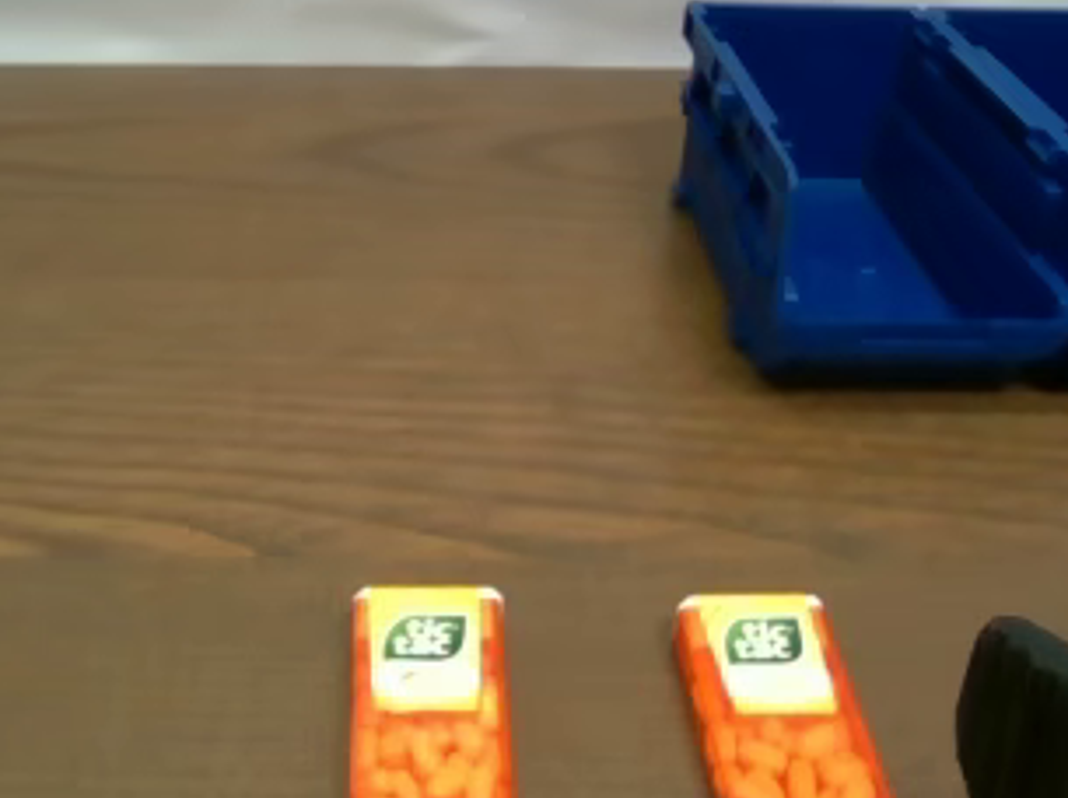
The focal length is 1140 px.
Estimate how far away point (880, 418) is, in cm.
37.4
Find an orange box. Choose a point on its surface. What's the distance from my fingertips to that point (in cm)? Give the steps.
Where the fingertips would meet: at (392, 685), depth ≈ 9.6 cm
Orange box: at (789, 754), depth ≈ 26.0 cm
Ahead = object depth - fingertip depth = 26.0 - 9.6 = 16.4 cm
Right of the fingertips ≈ 9.2 cm
Down from the fingertips ≈ 7.7 cm
Total distance = √(ahead² + right² + down²) = √(16.4² + 9.2² + 7.7²) = 20.3 cm
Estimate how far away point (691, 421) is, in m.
0.38
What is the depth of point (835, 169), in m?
0.49
